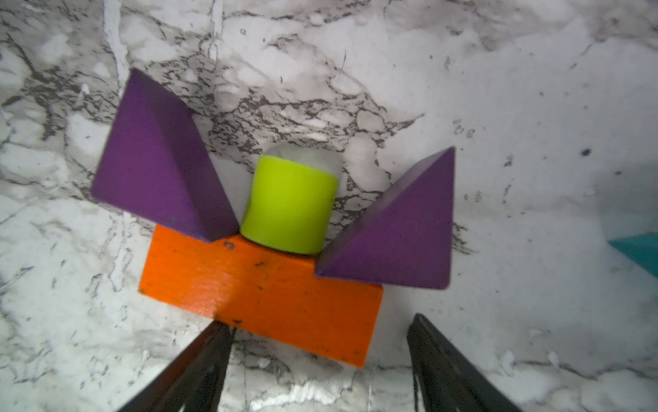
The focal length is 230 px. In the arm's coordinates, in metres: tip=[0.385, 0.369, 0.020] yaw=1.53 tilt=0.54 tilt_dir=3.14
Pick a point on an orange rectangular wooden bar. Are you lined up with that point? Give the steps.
Orange rectangular wooden bar: at (259, 296)
Spot straight below the gripper: (324, 333)
Offset right in the image ≈ -0.024 m
Offset up in the image ≈ 0.017 m
Image right, in the arm's axes = (cos(yaw), sin(yaw)) = (cos(1.53), sin(1.53)) = (0.041, 0.999)
Image up, in the arm's axes = (-sin(yaw), cos(yaw)) = (-0.999, 0.041)
Move = offset right · image right + offset up · image up = -0.024 · (0.041, 0.999) + 0.017 · (-0.999, 0.041) = (-0.018, -0.023) m
Target = tip + move = (0.385, 0.369) + (-0.018, -0.023) = (0.367, 0.346) m
Distance to move = √((-0.018)² + (-0.023)²) = 0.029 m
Lined up (within 0.02 m)? 0.029 ≥ 0.02, so no
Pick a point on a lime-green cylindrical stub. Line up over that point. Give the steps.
Lime-green cylindrical stub: at (290, 206)
Spot straight below the gripper: (324, 333)
Offset right in the image ≈ -0.012 m
Offset up in the image ≈ 0.048 m
Image right, in the arm's axes = (cos(yaw), sin(yaw)) = (cos(1.53), sin(1.53)) = (0.041, 0.999)
Image up, in the arm's axes = (-sin(yaw), cos(yaw)) = (-0.999, 0.041)
Move = offset right · image right + offset up · image up = -0.012 · (0.041, 0.999) + 0.048 · (-0.999, 0.041) = (-0.048, -0.010) m
Target = tip + move = (0.385, 0.369) + (-0.048, -0.010) = (0.337, 0.359) m
Distance to move = √((-0.048)² + (-0.010)²) = 0.049 m
Lined up before moving (within 0.02 m)? 0.049 ≥ 0.02, so no
